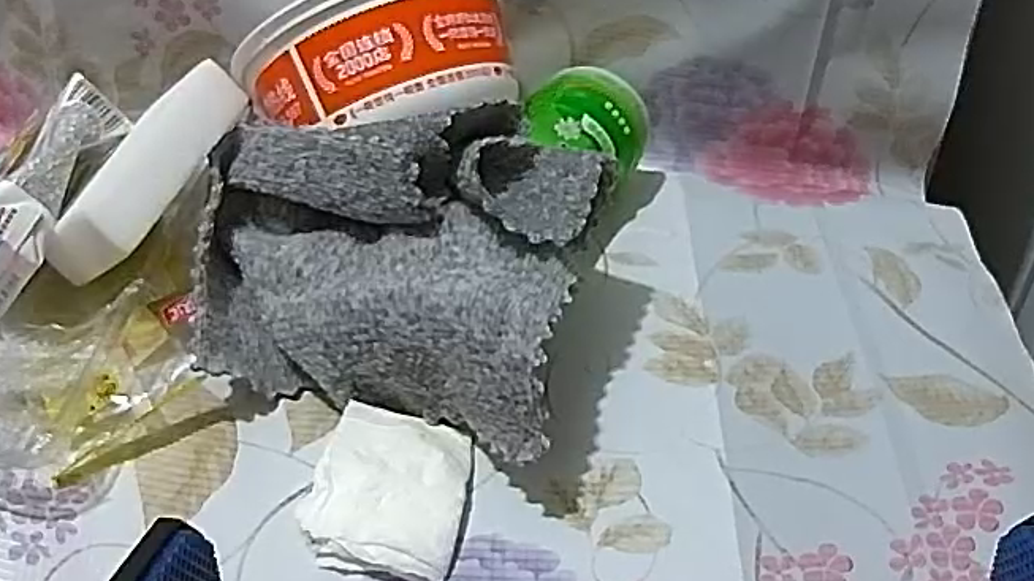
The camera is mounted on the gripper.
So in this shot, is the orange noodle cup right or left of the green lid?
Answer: Left.
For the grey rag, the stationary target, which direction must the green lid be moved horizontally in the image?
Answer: Left.
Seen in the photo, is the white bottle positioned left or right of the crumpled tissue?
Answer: Left.
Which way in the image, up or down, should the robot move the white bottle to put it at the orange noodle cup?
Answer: Up.
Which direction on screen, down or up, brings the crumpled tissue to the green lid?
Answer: Up.
